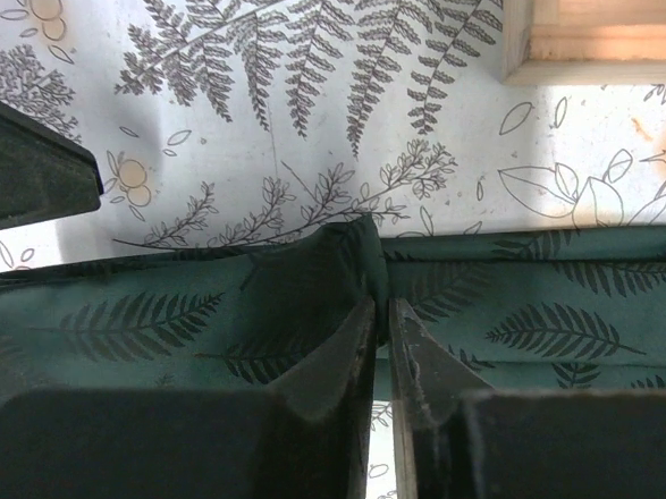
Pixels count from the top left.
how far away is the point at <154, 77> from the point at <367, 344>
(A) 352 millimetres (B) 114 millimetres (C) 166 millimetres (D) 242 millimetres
B
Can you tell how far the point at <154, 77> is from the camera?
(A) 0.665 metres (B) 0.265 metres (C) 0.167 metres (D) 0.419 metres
C
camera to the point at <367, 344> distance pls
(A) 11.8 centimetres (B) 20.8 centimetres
A
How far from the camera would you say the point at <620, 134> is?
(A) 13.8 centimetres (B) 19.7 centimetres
A
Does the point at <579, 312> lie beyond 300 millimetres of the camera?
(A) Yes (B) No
B
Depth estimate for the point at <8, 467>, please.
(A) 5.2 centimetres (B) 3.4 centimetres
B
